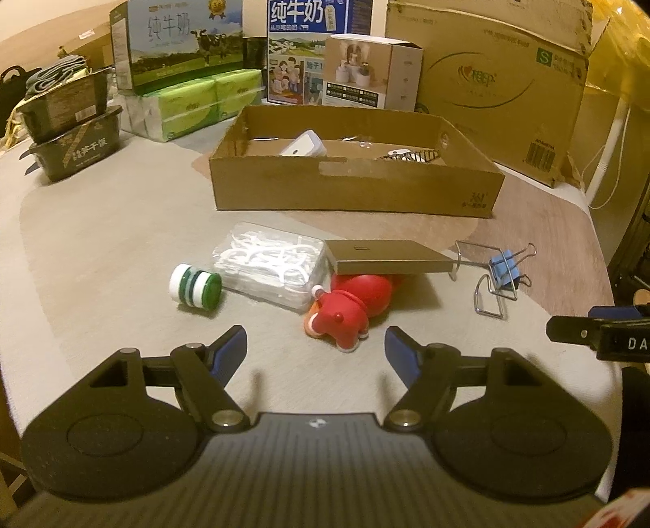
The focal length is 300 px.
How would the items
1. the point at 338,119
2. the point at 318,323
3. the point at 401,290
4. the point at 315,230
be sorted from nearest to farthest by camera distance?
the point at 318,323 → the point at 401,290 → the point at 315,230 → the point at 338,119

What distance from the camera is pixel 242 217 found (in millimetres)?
309

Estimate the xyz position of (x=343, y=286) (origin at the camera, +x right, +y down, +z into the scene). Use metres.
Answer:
(0.018, 0.020, 0.203)

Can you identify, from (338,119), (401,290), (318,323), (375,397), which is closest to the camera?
(375,397)

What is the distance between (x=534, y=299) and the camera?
0.241 m

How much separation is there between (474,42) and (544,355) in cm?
49.9

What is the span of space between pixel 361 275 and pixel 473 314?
0.112m

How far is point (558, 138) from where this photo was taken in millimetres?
378

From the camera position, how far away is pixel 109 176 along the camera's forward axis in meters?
0.382

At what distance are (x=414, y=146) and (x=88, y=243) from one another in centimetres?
50.5

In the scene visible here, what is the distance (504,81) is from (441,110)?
0.470 ft

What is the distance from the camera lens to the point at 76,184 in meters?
0.371

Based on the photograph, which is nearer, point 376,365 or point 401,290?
point 376,365

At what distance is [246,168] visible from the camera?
282 mm

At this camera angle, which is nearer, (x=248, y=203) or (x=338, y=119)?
(x=248, y=203)

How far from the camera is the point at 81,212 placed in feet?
1.025

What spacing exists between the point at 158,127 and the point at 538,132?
682mm

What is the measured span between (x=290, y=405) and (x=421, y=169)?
0.813 feet

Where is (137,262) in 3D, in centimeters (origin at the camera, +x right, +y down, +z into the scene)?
(-17.1, 0.5, 25.2)

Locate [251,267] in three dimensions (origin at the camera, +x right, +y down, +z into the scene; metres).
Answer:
(-0.049, 0.008, 0.224)

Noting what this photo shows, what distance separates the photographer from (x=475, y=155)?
0.353 metres

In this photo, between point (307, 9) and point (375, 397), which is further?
point (307, 9)

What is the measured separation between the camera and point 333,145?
1.491 feet
